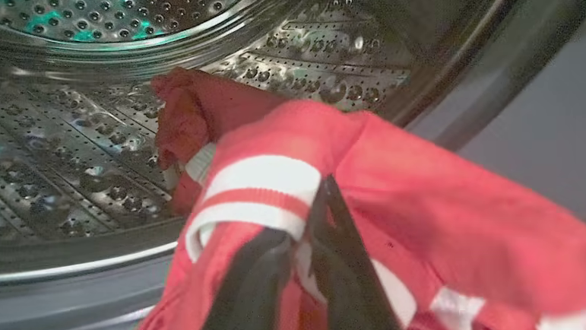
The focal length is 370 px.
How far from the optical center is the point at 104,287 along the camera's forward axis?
0.192 m

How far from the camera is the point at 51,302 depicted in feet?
0.597

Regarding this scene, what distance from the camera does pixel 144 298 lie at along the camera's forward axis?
0.193m

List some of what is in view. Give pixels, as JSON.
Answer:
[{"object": "clothes", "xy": [435, 214]}]

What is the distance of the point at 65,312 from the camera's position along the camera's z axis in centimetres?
18.0

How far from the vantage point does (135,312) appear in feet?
0.612
